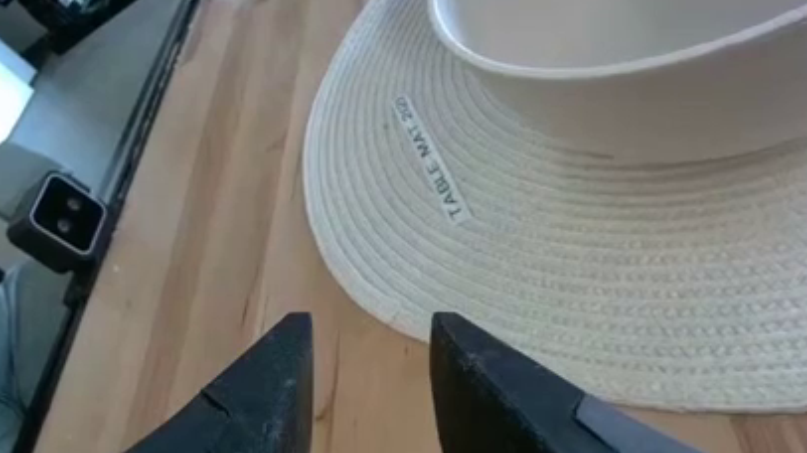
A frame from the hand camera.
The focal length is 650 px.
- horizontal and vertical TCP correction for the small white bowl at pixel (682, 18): 0.118 metres to the right / 0.050 metres up
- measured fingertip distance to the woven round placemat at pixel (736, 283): 0.118 metres
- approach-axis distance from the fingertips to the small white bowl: 0.151 metres
